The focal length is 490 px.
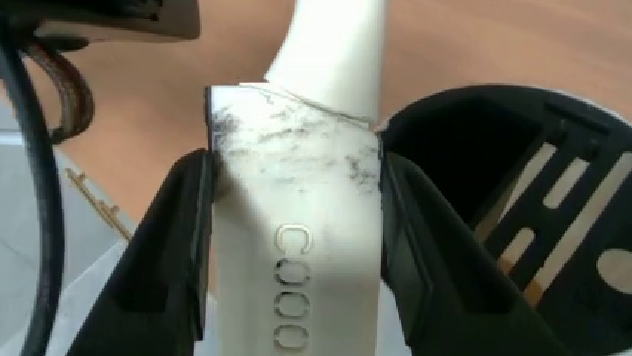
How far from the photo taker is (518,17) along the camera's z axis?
1.967 feet

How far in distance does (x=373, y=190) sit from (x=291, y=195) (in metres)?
0.020

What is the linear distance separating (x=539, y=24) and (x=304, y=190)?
1.839 ft

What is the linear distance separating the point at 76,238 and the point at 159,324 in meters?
1.290

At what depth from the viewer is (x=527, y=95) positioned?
10.20 inches

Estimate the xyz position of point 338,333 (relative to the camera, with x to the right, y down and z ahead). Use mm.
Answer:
(6, 40, 127)

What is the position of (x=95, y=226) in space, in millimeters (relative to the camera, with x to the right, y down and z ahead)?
(-595, 130, 1248)

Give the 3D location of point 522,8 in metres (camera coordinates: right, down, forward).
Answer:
(0.244, -0.203, 0.608)

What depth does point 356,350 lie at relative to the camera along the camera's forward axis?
0.421ft

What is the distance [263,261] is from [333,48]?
2.24 inches

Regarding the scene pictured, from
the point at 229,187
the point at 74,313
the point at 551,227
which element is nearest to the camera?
the point at 229,187

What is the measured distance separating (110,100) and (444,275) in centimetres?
56.4

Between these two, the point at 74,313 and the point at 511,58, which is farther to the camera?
the point at 74,313

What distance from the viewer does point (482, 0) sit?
62.3 cm

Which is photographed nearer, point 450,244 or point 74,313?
point 450,244

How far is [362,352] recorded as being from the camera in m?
0.129

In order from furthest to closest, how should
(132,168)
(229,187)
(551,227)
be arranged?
(132,168) → (551,227) → (229,187)

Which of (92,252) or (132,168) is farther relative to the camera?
(92,252)

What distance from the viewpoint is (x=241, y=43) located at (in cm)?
61.2

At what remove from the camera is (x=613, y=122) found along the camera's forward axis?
0.810 ft

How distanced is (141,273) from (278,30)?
0.570 metres

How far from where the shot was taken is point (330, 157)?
124 mm

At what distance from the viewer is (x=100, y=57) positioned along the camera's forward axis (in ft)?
2.048
